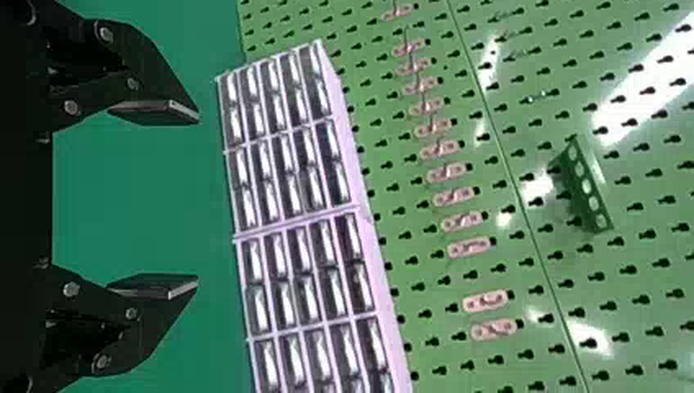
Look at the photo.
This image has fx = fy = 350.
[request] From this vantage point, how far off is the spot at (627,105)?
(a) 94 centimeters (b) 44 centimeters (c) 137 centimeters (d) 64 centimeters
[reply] (d)
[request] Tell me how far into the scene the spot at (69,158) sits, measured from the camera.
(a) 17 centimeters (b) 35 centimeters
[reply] (b)
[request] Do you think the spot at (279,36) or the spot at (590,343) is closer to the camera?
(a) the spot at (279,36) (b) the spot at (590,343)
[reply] (b)
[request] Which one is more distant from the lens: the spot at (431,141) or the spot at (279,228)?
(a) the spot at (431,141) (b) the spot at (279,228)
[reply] (a)
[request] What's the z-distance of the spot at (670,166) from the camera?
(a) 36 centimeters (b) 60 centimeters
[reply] (b)
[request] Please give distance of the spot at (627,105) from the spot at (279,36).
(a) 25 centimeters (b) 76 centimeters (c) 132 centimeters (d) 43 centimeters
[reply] (b)
